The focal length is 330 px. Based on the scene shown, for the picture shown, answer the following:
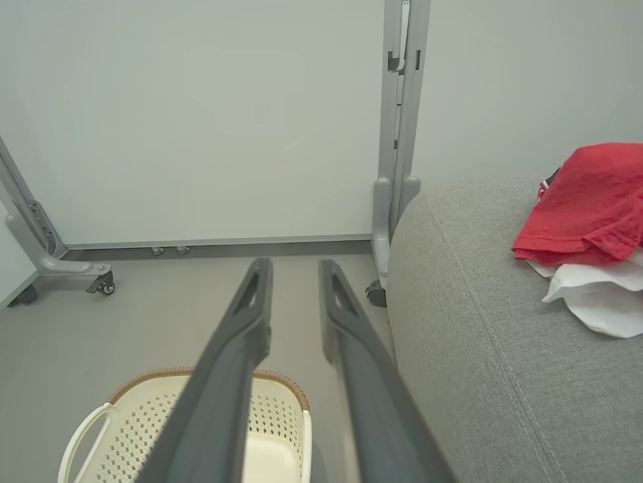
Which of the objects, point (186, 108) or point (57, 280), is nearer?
point (186, 108)

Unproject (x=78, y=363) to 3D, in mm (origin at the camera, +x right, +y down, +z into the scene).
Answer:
(-544, 276, 672)

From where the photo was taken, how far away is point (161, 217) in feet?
2.88

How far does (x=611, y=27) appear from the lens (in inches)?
25.22

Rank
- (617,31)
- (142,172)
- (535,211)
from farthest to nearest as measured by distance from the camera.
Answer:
(142,172) → (617,31) → (535,211)

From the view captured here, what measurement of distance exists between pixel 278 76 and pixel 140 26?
0.984 ft

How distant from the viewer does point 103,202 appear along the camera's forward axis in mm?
852

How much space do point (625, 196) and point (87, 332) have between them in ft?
3.20

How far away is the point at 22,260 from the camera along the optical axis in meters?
0.78

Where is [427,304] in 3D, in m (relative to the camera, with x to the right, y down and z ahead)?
(0.122, 0.073, 0.398)

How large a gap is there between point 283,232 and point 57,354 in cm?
62.4

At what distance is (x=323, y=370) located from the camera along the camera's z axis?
64.6 cm

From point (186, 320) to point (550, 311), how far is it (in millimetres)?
711

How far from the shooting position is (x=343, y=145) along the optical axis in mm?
771

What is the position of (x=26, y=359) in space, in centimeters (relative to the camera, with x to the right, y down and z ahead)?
(-69.1, 28.0, 68.2)

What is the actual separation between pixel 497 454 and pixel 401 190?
2.106 ft

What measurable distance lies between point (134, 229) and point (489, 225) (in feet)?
2.92

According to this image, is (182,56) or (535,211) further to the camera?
(182,56)

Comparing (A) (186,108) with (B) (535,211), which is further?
(A) (186,108)

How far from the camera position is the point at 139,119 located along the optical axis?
0.73 metres

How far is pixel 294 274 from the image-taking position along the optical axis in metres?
0.89

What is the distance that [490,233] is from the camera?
0.40m

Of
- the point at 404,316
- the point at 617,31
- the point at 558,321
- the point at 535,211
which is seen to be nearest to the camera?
the point at 558,321
